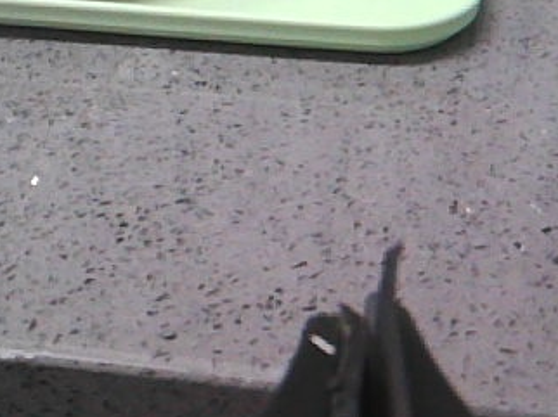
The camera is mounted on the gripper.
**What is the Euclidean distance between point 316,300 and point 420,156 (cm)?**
6.2 cm.

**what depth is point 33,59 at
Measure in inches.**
11.4 in.

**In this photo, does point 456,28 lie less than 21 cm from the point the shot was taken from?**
No.

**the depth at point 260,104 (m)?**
0.262 m.

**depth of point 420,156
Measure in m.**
0.237 m.

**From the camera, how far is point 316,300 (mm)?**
197 mm.

